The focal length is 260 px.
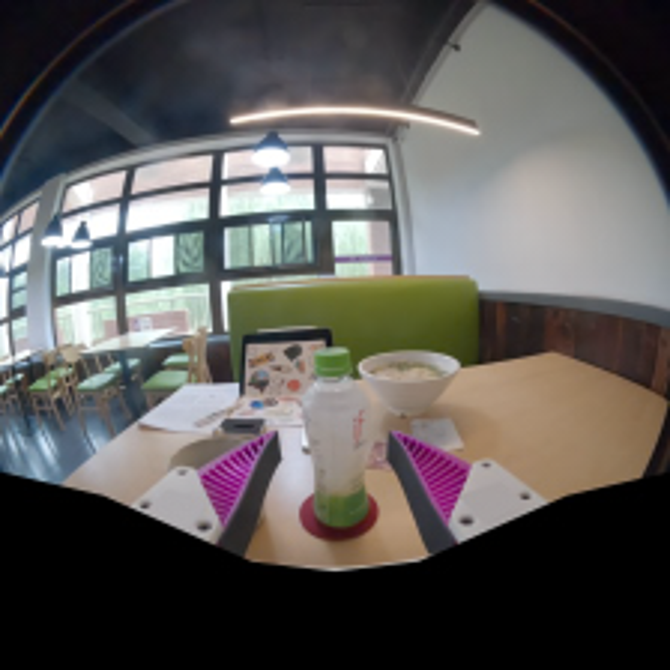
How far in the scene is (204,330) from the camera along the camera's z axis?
2.346 m

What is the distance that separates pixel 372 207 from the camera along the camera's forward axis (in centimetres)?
294.3

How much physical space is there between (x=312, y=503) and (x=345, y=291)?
3.424ft

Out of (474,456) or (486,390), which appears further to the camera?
(486,390)

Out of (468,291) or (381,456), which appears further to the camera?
(468,291)

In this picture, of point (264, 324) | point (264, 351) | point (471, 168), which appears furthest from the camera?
point (471, 168)

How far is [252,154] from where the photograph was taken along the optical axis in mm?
2563

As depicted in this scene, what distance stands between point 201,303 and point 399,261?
2.412 metres

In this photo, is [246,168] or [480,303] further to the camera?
[246,168]

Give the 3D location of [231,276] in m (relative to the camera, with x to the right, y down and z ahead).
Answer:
(-1.178, -0.653, 2.772)

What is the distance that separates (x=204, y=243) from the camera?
2.633 m

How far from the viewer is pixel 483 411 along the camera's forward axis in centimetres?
44.2

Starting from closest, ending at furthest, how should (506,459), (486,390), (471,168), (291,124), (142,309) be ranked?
(506,459) < (486,390) < (471,168) < (291,124) < (142,309)

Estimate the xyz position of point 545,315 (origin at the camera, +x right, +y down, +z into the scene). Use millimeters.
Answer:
(828, -73, 775)

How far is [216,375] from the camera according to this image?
105.38 inches

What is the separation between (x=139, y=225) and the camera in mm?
2343

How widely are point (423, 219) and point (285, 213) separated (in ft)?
5.061

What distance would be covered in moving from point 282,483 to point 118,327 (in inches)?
133.65

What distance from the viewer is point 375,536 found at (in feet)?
0.667

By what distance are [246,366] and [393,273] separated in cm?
277.4

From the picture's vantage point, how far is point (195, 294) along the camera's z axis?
270.9cm

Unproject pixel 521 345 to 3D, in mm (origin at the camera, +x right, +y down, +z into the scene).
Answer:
(821, 50, 936)

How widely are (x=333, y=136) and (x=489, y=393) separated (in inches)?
129.03
